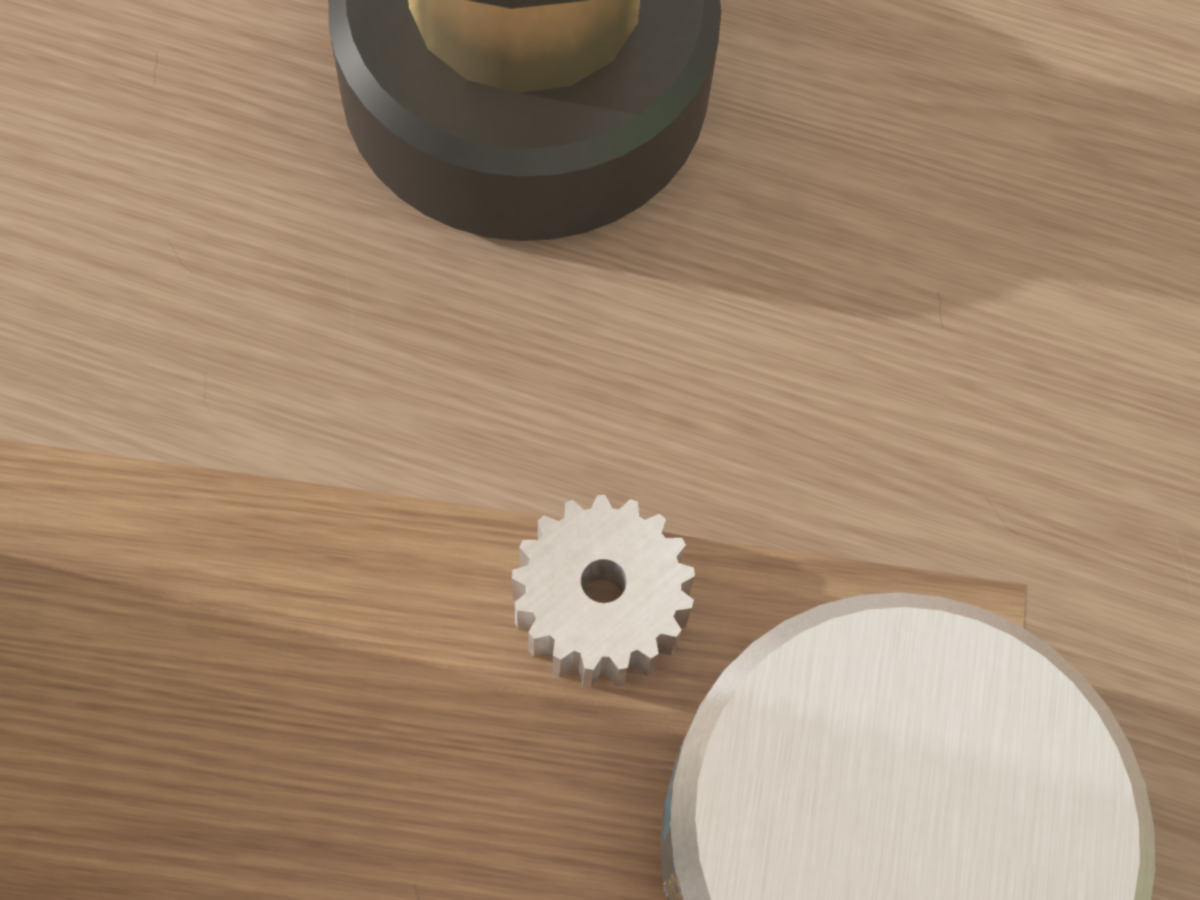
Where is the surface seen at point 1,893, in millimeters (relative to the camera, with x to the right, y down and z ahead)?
(-111, 82, 335)

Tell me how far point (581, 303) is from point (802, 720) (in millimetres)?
111

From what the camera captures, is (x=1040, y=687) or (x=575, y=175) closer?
(x=1040, y=687)

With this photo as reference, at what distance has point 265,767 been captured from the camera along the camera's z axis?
0.346 metres

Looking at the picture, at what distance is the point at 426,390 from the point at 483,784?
3.29 inches

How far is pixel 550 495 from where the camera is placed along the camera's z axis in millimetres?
369

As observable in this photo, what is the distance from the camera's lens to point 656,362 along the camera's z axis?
14.99 inches

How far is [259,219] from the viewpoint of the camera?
0.390m

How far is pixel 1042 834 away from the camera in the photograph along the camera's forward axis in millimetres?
312

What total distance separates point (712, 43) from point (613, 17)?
0.029m

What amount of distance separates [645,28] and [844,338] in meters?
0.077

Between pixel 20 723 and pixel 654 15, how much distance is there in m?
0.189

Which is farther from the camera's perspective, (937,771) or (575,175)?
(575,175)

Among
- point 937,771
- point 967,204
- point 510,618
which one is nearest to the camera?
point 937,771

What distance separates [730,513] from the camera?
0.369 m

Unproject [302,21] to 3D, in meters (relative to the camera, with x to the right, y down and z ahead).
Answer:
(-0.067, -0.097, 0.409)

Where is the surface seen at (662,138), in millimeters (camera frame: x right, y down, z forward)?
(13, -64, 370)

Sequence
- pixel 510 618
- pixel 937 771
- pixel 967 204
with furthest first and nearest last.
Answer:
pixel 967 204, pixel 510 618, pixel 937 771

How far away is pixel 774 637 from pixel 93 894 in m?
0.135

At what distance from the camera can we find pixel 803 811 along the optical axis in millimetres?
311

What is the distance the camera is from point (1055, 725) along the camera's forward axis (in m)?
0.319

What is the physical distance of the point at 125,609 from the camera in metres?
0.356

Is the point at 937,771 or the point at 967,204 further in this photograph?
the point at 967,204
